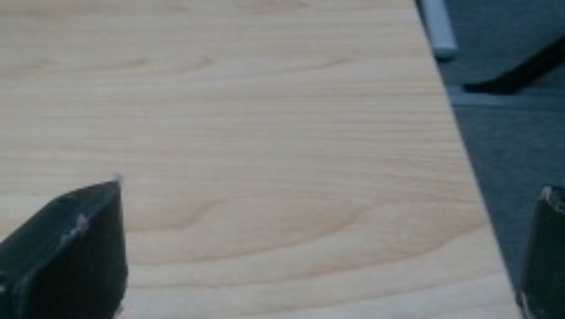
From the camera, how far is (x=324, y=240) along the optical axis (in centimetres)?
16.5

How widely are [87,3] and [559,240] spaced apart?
0.977 feet

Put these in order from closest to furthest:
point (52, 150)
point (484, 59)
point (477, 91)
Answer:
1. point (52, 150)
2. point (477, 91)
3. point (484, 59)

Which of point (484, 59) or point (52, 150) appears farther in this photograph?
point (484, 59)

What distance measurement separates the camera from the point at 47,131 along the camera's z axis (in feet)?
0.690

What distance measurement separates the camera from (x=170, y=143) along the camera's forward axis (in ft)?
0.670

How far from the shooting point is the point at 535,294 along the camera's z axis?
90 millimetres

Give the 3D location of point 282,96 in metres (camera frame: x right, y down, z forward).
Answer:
(0.000, -0.028, 0.229)

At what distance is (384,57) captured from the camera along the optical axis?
10.07 inches

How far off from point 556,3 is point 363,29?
76.54 inches

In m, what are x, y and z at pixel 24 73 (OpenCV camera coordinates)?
(-0.127, -0.042, 0.248)

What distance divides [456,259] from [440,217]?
0.060ft

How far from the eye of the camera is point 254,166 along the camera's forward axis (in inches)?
7.60

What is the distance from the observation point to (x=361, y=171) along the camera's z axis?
0.190 m

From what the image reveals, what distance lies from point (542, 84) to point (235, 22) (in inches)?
55.26

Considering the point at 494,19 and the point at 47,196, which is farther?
the point at 494,19

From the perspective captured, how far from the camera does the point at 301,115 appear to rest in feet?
0.713

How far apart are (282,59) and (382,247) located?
125mm

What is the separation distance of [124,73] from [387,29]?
0.457 feet

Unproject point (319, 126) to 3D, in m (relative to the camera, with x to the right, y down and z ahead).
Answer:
(0.015, -0.013, 0.212)

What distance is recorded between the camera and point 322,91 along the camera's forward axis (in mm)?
232

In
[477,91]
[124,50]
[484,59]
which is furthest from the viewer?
[484,59]

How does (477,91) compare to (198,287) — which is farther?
(477,91)
